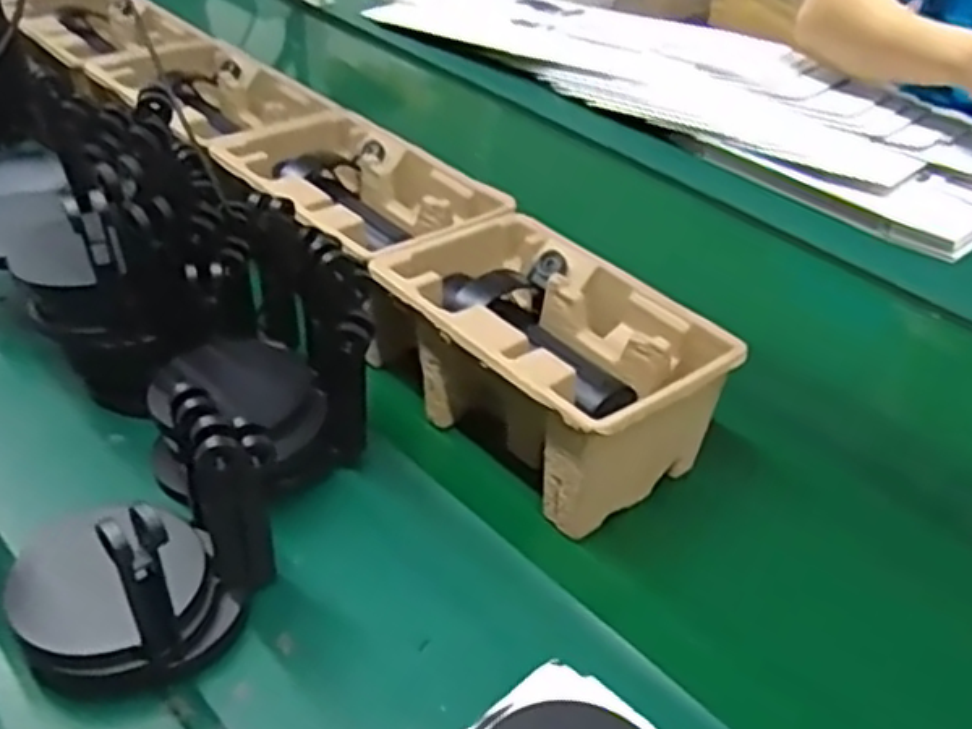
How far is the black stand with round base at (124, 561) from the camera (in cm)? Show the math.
Edge pixels: (269, 442), (42, 683)
Physical span ≈ 17.4 cm
Span in the image = sqrt((269 - 42)^2 + (683 - 442)^2) = 331 px
Focal length ≈ 920 px
Distance from the camera = focal length * physical span / span in the image = 920 * 17.4 / 331 = 48.4 cm
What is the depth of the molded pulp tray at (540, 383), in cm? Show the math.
Edge pixels: (368, 269), (695, 460)
Physical span ≈ 26.5 cm
Span in the image = sqrt((695 - 368)^2 + (460 - 269)^2) = 379 px
Distance from the camera = focal length * physical span / span in the image = 920 * 26.5 / 379 = 64.3 cm
